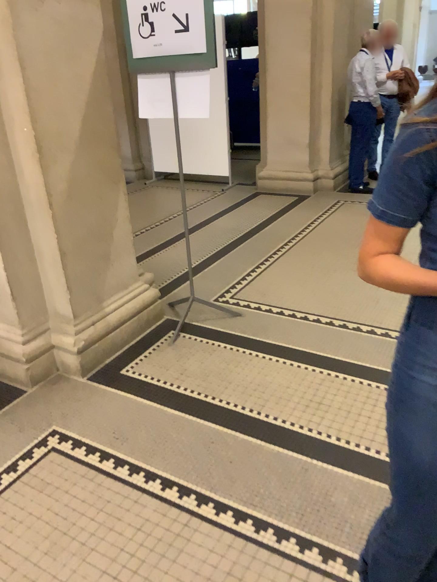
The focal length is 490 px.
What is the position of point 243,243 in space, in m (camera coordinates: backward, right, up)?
(-4.25, 0.21, 0.40)

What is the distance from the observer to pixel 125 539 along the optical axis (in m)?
1.65

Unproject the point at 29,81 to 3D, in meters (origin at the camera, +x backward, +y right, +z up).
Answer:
(-2.07, -0.81, 0.88)

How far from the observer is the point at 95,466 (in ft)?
6.43

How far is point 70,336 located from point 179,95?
4.48 feet

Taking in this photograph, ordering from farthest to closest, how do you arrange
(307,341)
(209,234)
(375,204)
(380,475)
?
(209,234)
(307,341)
(380,475)
(375,204)

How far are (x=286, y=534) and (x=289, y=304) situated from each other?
67.2 inches

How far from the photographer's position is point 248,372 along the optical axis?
2514 millimetres

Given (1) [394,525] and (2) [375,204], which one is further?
(1) [394,525]

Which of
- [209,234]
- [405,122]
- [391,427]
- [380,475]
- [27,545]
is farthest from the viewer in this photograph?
[209,234]

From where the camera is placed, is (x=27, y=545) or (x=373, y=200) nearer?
(x=373, y=200)

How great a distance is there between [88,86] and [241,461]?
1.86 meters

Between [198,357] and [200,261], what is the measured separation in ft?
4.50

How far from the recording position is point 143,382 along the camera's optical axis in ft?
8.17

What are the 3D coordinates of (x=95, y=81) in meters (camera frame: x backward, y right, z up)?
(-2.38, -0.61, 1.02)

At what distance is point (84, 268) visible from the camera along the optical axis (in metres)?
2.53

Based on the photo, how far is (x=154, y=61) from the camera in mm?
2434

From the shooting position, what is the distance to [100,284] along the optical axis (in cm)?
267

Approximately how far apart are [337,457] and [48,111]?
193 centimetres

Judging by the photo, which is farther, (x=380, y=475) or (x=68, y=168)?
(x=68, y=168)

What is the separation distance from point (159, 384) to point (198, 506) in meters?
0.81

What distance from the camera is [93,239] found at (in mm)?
2566

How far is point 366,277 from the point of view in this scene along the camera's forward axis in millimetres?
975
